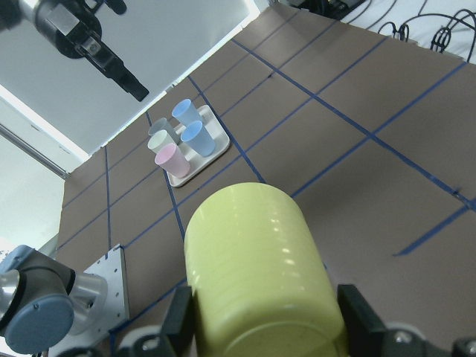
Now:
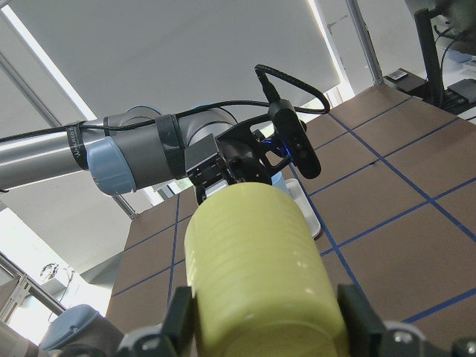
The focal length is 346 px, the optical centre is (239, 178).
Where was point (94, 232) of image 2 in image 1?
[36, 209]
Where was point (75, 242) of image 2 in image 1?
[19, 223]
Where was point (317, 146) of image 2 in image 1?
[224, 72]
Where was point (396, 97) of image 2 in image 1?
[288, 12]
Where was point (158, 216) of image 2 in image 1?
[88, 170]
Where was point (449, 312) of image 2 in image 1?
[326, 176]
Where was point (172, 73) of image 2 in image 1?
hidden
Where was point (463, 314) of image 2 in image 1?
[335, 175]
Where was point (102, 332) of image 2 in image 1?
[43, 265]
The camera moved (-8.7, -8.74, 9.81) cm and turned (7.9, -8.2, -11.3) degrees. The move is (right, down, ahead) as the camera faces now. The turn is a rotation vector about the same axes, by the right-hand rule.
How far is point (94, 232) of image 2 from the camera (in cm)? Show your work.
Same point in image 1: (36, 209)
Lens distortion: small
With the camera's turn undone = (36, 209) rotated by (-7.9, 8.2, 11.3) degrees = (89, 220)
Shift in y = 220 − 232 = -12 px
Pixels from centre = 220 − 178 = 42 px
Depth = (focal length × move down − pixels from centre × move ahead) / shift = (346 × (-8.74) − 42 × 9.81) / (-12) = (-3024.04 − 412.02) / (-12) = -3436.06 / (-12) = 286.3 cm
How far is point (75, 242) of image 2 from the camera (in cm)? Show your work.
Same point in image 1: (19, 223)
Lens distortion: small
With the camera's turn undone = (19, 223) rotated by (-7.9, 8.2, 11.3) degrees = (71, 230)
Shift in y = 230 − 242 = -12 px
Pixels from centre = 230 − 178 = 52 px
Depth = (focal length × move down − pixels from centre × move ahead) / shift = (346 × (-8.74) − 52 × 9.81) / (-12) = (-3024.04 − 510.12) / (-12) = -3534.16 / (-12) = 294.5 cm
